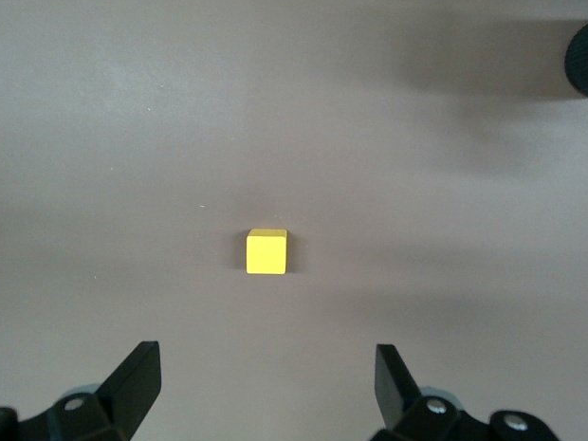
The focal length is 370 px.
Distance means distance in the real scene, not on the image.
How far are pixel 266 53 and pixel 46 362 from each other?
1.812 feet

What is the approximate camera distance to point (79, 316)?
536 millimetres

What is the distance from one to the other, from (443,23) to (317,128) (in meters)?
0.206

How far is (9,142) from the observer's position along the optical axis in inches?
19.33

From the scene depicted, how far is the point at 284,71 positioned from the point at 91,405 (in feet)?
1.454

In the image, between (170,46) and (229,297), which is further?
(229,297)

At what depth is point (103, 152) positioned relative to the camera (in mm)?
492

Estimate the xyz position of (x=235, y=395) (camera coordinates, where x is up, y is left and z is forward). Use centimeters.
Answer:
(-26.8, 8.9, 55.8)

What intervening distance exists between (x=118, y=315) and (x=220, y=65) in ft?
1.249

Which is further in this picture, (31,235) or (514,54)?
(31,235)

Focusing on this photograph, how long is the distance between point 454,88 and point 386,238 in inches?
8.49

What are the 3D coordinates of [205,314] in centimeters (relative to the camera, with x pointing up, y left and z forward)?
(-13.6, 12.9, 53.4)

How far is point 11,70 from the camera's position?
474mm

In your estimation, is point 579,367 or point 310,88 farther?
point 579,367

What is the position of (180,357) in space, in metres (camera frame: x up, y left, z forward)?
(-0.204, 0.169, 0.547)

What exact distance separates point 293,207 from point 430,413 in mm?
410

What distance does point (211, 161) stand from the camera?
0.493m

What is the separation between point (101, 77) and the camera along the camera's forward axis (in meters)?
0.475

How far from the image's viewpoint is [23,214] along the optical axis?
1.669 feet

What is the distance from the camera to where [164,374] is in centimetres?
55.2

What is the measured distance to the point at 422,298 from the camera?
525 millimetres
